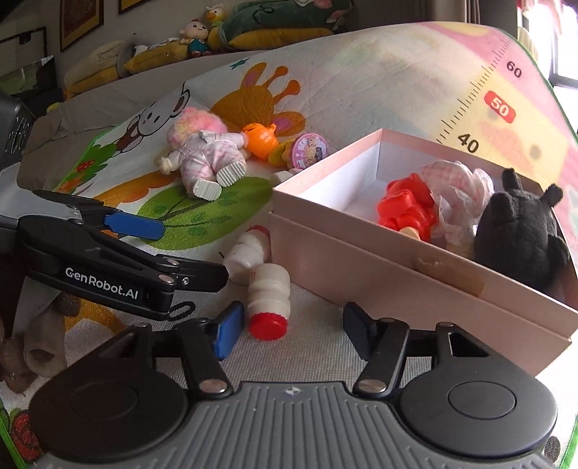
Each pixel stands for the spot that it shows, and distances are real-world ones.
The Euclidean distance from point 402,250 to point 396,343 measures 5.9 cm.
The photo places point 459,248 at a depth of 17.7 cm.
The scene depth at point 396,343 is 7.6 cm.
